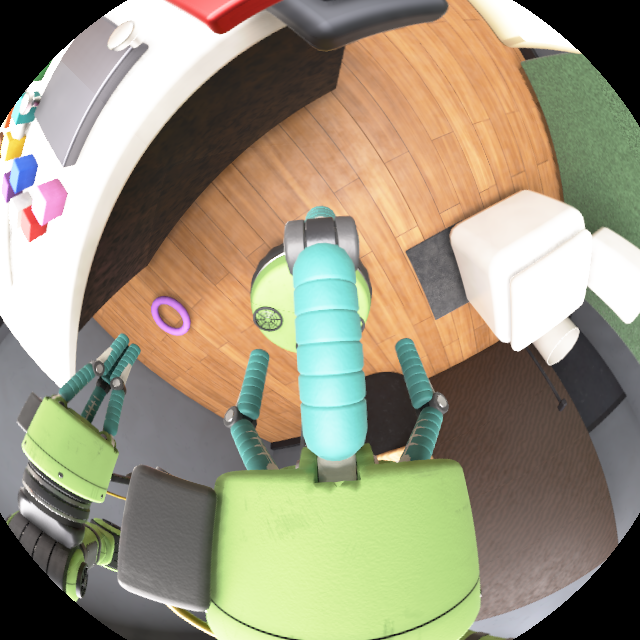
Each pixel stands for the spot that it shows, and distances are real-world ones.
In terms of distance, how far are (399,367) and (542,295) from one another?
113.4 centimetres

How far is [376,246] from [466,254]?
0.421 metres

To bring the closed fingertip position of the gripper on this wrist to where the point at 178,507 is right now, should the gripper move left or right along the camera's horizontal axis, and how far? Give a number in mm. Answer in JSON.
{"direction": "left", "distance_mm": 36}

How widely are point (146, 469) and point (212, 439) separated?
2.409m

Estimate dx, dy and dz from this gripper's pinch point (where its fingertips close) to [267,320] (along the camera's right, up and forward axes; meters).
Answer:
(-0.238, -0.004, 0.848)

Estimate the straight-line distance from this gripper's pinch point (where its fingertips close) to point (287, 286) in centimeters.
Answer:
76.4

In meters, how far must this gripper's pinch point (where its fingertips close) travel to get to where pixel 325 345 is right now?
0.093

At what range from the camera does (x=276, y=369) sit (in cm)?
156.1

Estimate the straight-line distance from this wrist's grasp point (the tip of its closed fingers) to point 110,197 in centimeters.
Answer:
27.7

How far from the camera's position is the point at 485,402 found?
1.200m

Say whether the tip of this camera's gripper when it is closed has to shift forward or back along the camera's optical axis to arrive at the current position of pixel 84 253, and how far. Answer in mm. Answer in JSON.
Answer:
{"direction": "forward", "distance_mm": 38}

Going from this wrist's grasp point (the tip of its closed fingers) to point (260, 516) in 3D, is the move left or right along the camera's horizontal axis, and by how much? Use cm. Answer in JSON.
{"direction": "left", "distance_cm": 1.7}

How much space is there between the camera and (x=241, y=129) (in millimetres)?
489

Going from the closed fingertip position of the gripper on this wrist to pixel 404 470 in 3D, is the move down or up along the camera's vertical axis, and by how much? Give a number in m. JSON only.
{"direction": "down", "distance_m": 0.032}

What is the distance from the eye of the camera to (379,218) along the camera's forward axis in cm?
92.0

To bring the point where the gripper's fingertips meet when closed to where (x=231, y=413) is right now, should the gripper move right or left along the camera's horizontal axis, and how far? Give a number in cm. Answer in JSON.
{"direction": "left", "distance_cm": 5.6}

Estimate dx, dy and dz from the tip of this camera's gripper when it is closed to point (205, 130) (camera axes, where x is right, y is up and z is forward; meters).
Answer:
(-0.279, 0.450, 0.219)

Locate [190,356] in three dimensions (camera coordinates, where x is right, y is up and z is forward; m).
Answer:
(-0.985, -0.278, 1.504)

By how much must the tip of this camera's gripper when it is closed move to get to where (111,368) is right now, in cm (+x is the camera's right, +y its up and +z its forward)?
(-20.9, -4.9, 1.7)

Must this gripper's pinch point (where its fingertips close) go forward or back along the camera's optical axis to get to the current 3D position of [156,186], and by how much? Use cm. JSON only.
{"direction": "forward", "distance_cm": 27.9}
